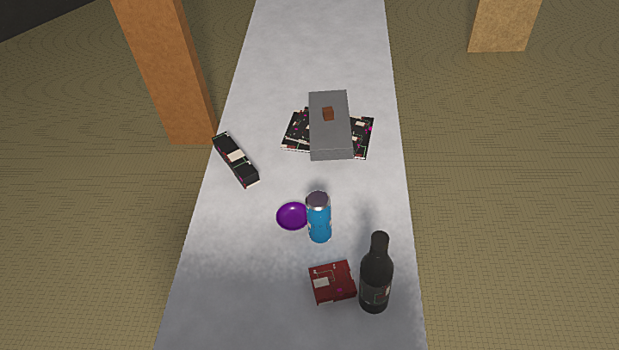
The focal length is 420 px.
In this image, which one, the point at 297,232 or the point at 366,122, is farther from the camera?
the point at 366,122

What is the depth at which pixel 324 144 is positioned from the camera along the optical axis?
3.573 ft

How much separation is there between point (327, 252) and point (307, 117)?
442mm

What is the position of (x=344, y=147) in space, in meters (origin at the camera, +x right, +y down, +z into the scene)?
(0.089, -0.070, 1.078)

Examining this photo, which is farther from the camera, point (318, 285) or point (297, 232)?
point (297, 232)

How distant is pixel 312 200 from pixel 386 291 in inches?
9.07

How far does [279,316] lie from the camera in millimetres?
861

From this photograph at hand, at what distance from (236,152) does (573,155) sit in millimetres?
1900

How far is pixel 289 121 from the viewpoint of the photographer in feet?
4.098

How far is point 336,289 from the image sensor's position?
2.836 feet

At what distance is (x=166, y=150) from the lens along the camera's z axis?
2.429 metres

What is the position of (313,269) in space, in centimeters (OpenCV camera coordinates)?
(0.8, 20.0, 89.6)

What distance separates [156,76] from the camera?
6.859ft

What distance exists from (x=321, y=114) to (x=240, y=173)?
281 mm

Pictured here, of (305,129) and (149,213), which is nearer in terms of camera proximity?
(305,129)

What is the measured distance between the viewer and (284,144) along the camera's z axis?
3.854 feet

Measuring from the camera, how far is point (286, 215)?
1020 mm
